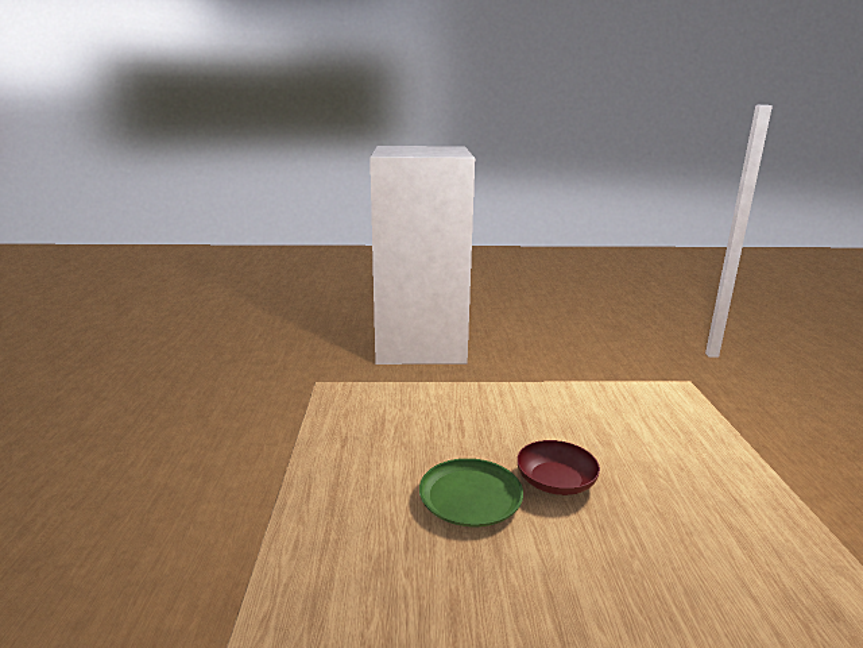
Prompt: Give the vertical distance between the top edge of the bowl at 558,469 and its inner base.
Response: 0.031m

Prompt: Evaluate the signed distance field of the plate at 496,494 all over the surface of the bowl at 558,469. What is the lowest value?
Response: 0.009m

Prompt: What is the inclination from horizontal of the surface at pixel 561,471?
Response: 0°

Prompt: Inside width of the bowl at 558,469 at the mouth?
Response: 0.141m

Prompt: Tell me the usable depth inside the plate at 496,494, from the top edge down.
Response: 0.014m

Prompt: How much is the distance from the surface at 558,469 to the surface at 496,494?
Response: 0.142m

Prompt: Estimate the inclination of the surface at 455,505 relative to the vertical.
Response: 90°

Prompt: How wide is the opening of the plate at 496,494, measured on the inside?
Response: 0.170m

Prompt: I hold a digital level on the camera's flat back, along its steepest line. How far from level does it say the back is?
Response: 68°

